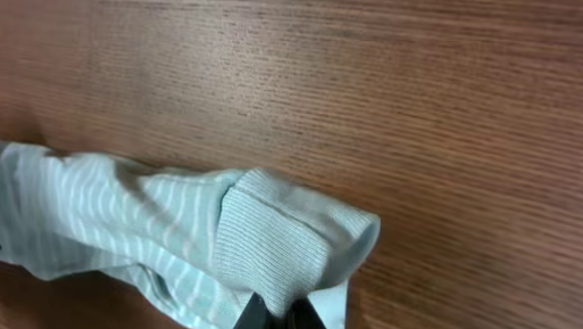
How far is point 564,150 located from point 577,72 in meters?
0.027

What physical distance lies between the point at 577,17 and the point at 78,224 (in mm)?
244

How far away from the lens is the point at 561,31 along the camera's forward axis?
0.128 meters

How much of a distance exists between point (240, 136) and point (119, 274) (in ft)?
0.365

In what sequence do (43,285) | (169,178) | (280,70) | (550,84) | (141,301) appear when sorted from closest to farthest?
(550,84)
(280,70)
(169,178)
(141,301)
(43,285)

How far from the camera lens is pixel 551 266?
136 mm

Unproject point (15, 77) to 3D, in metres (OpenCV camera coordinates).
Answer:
(-0.175, -0.055, 0.230)

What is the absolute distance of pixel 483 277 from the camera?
0.144m

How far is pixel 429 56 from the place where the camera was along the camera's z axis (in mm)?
144

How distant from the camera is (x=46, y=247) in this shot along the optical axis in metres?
0.218

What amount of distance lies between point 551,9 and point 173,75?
161 mm

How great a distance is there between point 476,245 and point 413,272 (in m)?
0.027

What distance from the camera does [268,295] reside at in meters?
0.083

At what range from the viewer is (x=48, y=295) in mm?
240

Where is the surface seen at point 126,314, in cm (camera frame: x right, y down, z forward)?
(-9.8, 8.9, 21.5)

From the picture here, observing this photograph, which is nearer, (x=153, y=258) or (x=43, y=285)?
(x=153, y=258)

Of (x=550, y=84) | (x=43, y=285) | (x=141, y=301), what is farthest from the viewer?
(x=43, y=285)

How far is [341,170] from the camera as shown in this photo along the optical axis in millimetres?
161

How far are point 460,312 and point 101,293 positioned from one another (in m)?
0.200

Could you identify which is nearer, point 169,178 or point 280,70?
point 280,70

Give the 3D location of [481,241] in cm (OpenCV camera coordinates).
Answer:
(7.4, 3.0, 14.3)

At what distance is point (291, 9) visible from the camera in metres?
0.162

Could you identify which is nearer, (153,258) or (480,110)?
(480,110)
